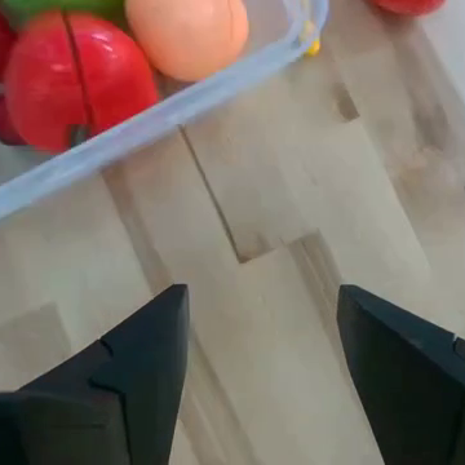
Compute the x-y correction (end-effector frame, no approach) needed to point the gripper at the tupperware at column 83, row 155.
Left 2.3 inches, up 1.2 inches
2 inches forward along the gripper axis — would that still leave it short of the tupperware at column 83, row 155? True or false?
False
